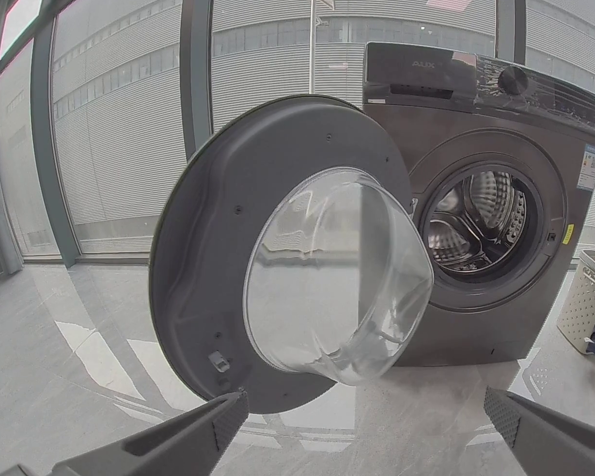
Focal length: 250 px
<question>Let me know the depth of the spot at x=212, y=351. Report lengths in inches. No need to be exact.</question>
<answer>10 inches</answer>
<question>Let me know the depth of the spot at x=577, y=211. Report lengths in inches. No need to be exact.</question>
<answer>15 inches</answer>
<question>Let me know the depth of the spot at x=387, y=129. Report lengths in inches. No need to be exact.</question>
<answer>18 inches</answer>
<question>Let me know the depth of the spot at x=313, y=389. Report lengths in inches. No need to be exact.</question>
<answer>14 inches</answer>
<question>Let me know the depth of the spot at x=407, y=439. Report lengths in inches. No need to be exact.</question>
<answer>18 inches</answer>
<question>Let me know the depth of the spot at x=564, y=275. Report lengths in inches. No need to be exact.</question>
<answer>17 inches</answer>
